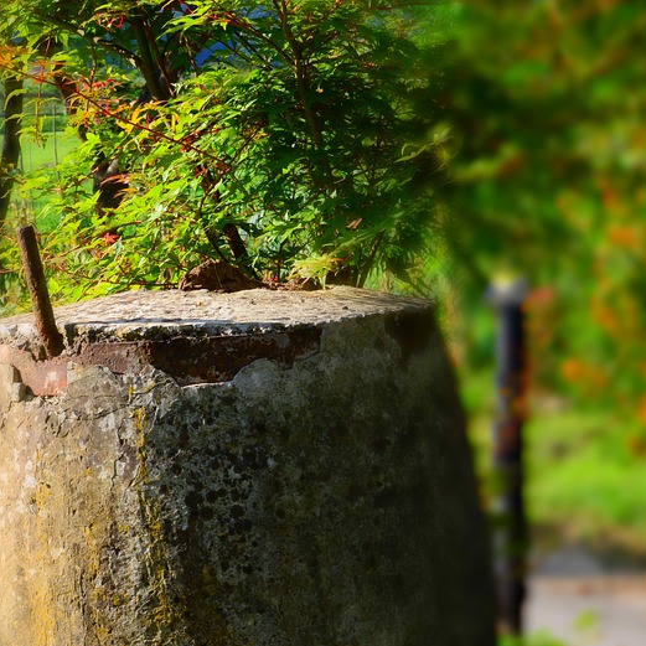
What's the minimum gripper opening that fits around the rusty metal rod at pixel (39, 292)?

I'd put it at 0.02 m.

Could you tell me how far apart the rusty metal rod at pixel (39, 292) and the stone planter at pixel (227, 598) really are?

~0.41 m

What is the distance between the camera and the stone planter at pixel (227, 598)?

Depth: 2.15 m.

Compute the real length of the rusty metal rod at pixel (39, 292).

Estimated 0.16 m.

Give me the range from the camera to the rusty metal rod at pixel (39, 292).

Its depth is about 2.22 m.

